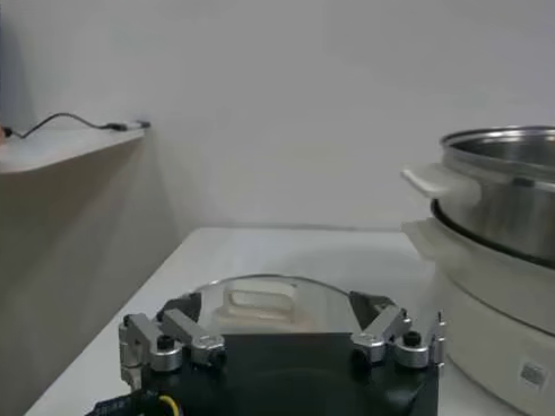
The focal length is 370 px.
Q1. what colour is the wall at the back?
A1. Off-white or light grey

Q2. From where this photo was taken, how far away is pixel (x=453, y=31)?
A2. about 0.621 m

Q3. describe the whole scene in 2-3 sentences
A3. A two-jaw gripper with metal linkages points toward a clear, pale-handled lid on a white surface. A stack of cookware, with a metal pot on top of a cream-coloured base, stands at the right. A white shelf with a dark cable on it sticks out on the left, and the walls behind are plain.

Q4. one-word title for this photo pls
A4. Cookware

Q5. Which sits closer to the camera, pixel (x=29, y=79) or the point at pixel (x=266, y=301), in this frame?
A5. the point at pixel (x=266, y=301)

